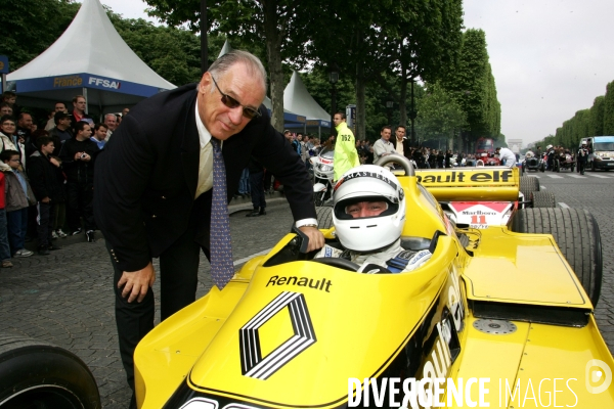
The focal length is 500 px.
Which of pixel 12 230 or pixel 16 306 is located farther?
pixel 12 230

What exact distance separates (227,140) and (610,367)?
1923 mm

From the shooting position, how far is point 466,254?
3205mm

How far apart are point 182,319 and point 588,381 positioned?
1734mm

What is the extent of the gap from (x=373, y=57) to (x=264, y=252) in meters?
20.0

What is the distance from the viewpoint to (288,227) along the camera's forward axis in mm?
8578

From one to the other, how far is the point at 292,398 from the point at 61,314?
3.29 metres

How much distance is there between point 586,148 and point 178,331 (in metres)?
33.0

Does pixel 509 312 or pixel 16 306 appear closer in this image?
pixel 509 312

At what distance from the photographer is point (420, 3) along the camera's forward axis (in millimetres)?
21016

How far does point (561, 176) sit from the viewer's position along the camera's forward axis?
2500 cm

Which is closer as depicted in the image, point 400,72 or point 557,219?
point 557,219

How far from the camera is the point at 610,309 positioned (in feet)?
13.1

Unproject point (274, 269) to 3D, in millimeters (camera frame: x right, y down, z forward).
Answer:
(-126, 254, 1953)

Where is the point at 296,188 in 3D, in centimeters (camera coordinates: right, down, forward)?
(-6, -9, 281)

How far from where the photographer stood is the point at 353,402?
1451 mm

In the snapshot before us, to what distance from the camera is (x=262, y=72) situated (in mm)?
2152

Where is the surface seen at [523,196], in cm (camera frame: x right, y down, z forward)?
(272, -10, 628)

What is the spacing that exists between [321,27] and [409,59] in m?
11.8

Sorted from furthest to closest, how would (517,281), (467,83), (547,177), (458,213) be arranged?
(467,83) → (547,177) → (458,213) → (517,281)

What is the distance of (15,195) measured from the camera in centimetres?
589

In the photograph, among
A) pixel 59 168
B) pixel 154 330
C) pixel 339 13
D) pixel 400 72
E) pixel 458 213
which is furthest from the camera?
pixel 400 72

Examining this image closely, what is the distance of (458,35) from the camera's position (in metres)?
29.7
